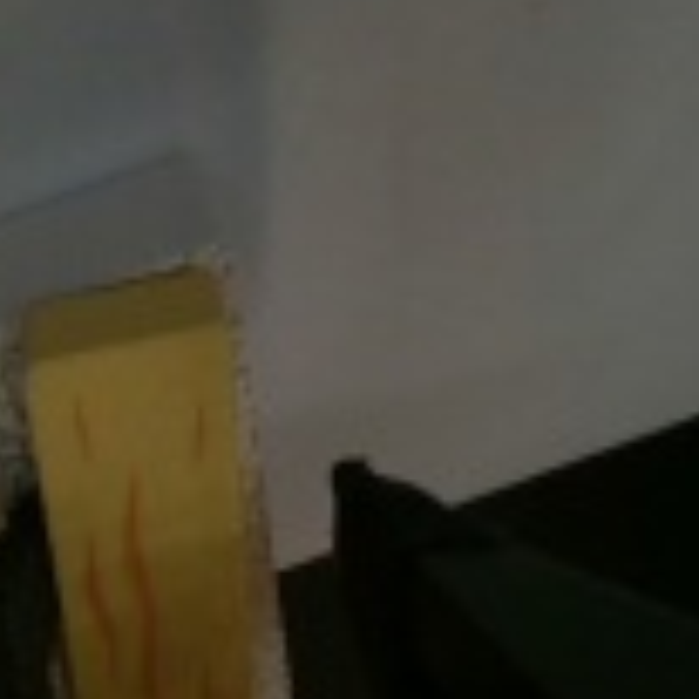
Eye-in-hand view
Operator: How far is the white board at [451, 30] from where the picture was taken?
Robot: 5.6in
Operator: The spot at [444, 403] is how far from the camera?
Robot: 6.6in
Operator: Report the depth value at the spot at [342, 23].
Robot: 5.4in
